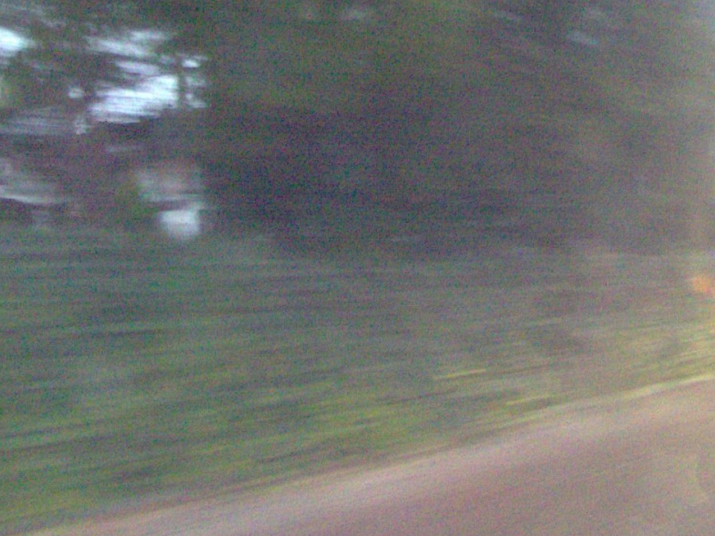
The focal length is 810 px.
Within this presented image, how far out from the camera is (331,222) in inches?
187

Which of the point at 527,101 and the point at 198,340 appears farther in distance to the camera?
the point at 527,101

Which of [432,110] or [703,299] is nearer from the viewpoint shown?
[432,110]

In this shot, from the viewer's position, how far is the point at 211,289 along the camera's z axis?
4.18 metres

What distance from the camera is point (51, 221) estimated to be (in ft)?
12.4

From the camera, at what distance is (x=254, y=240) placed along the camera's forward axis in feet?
14.9

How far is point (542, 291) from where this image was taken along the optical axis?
5987mm

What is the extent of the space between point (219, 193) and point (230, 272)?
61 cm

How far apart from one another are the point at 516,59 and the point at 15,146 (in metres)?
6.15

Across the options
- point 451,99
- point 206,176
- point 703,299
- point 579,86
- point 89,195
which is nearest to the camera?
point 206,176

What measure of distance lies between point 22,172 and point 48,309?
20.9 ft

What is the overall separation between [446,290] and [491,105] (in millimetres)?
1217

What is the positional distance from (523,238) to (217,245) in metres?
2.46

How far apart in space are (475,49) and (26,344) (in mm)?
2702

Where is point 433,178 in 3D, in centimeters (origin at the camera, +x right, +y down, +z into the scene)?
(47, -53, 502)

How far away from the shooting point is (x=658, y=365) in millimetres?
7147

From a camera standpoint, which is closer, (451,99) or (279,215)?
(279,215)

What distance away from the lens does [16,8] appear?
3.04 meters

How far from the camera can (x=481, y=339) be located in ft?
18.6

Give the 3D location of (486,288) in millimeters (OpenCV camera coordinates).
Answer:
(904, 136, 5691)

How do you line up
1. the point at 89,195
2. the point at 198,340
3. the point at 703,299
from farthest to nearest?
the point at 703,299
the point at 89,195
the point at 198,340

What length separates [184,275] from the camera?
13.6 feet

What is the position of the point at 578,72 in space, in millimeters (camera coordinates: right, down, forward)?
(1481, -1263, 5370)
